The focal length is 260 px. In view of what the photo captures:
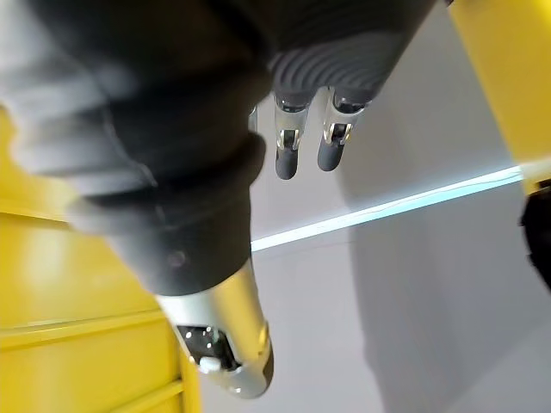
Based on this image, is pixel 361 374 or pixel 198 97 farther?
pixel 361 374

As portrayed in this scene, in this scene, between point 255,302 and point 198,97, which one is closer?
point 198,97

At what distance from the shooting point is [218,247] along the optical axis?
67 mm

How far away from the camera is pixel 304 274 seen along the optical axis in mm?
794

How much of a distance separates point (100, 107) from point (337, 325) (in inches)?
30.75

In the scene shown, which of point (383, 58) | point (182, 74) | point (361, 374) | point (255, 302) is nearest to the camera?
point (182, 74)

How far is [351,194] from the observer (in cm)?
76.8

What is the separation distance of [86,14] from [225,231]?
0.05m

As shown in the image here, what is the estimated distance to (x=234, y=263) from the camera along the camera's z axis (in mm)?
75

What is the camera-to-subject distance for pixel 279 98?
13.0cm

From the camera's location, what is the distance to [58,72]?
0.04 metres

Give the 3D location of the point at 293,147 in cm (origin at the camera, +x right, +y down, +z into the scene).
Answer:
(1.5, -4.7, 17.5)

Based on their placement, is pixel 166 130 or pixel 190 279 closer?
pixel 166 130

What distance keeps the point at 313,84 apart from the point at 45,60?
2.08 inches

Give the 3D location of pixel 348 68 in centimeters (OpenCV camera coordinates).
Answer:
(1.9, -3.7, 6.4)

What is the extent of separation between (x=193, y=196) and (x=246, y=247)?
31 millimetres

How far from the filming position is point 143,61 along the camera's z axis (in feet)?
0.13

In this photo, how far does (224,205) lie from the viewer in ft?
0.20

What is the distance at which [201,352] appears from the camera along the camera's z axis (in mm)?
89

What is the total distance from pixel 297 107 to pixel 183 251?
0.334 ft

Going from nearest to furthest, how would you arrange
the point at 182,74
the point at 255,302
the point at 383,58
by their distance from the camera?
the point at 182,74 < the point at 383,58 < the point at 255,302

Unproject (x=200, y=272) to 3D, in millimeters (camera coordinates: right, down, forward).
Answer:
(-18, 14, 68)
